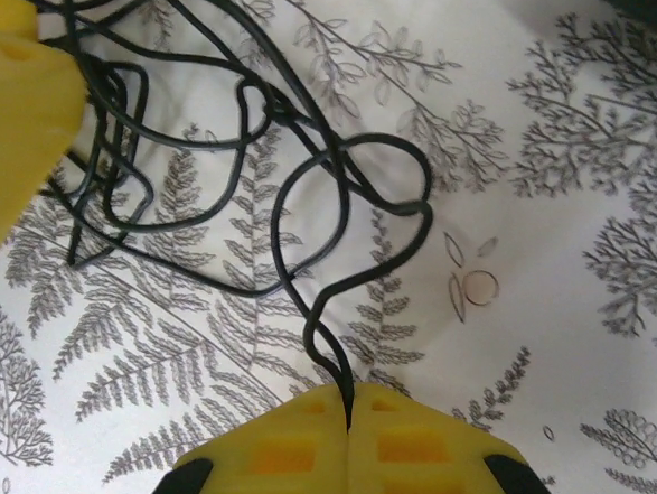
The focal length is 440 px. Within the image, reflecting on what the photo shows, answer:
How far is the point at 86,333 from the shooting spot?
0.115m

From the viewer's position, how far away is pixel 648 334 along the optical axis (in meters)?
0.083

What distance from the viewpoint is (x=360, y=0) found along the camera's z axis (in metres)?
0.090

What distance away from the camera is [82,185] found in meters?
0.110

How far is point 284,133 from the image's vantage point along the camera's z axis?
0.318 feet

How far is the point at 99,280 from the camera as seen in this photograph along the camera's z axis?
4.42 inches

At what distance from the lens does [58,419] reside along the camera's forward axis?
4.72 inches

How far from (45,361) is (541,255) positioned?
0.127 metres

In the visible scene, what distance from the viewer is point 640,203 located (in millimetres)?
81

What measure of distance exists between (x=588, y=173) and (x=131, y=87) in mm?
103

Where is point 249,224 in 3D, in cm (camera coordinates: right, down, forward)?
(-1.8, -0.5, 10.1)

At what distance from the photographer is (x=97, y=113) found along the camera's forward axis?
4.17 inches

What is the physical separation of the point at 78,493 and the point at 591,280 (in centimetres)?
13.9

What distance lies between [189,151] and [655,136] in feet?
0.319

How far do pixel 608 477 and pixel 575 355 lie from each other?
0.087 ft

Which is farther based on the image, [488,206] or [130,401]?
[130,401]

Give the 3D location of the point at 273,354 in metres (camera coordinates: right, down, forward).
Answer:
(-0.013, 0.025, 0.103)

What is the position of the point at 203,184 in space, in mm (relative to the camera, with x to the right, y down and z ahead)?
(-29, -15, 103)

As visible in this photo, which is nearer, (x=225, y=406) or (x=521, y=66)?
(x=521, y=66)

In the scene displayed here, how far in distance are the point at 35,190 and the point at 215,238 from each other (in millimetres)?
36

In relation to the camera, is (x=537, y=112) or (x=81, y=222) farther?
(x=81, y=222)
